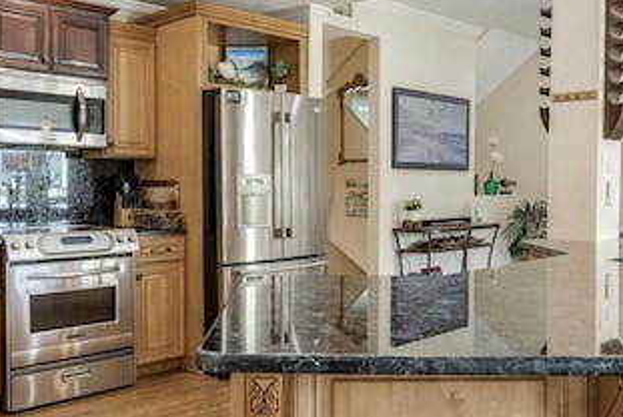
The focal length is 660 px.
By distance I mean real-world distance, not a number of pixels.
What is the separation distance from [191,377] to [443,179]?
120 inches

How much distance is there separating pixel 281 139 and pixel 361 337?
322cm

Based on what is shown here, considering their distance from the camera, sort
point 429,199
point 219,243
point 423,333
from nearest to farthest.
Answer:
point 423,333 → point 219,243 → point 429,199

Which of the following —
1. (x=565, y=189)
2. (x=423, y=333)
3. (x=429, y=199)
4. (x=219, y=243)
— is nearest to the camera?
(x=423, y=333)

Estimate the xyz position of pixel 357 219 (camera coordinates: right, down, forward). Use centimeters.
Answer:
(41, 10, 610)

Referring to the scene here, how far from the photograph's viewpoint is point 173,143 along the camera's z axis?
4238 mm

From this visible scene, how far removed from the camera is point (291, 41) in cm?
463

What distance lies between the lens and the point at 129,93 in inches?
166

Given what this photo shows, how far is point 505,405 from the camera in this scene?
1.25 m

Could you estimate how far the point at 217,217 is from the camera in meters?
4.03

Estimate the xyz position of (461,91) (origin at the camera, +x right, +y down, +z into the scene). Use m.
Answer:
(1.38, -1.09, 6.15)

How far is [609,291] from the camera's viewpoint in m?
1.62

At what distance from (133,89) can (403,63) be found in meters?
2.35

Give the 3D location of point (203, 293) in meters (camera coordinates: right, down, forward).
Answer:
(-0.69, 0.53, 4.10)

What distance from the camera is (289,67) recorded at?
15.3 feet

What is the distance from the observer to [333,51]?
6.55 meters

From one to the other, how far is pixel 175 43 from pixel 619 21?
8.41 feet

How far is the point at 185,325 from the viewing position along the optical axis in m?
4.15

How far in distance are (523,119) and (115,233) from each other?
4.99 metres

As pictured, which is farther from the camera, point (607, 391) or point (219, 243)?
point (219, 243)

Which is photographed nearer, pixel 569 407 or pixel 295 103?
pixel 569 407

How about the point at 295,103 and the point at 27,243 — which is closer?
the point at 27,243

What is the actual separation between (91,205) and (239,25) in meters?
1.55
